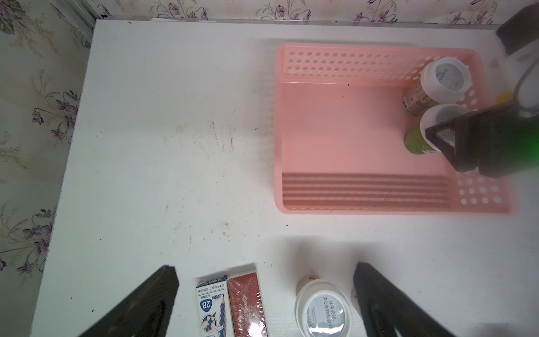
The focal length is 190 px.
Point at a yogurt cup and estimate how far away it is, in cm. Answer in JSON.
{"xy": [322, 311], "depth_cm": 23.7}
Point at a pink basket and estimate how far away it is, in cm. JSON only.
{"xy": [347, 169], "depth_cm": 34.7}
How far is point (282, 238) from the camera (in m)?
0.322
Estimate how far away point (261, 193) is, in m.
0.337
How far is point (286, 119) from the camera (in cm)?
36.6
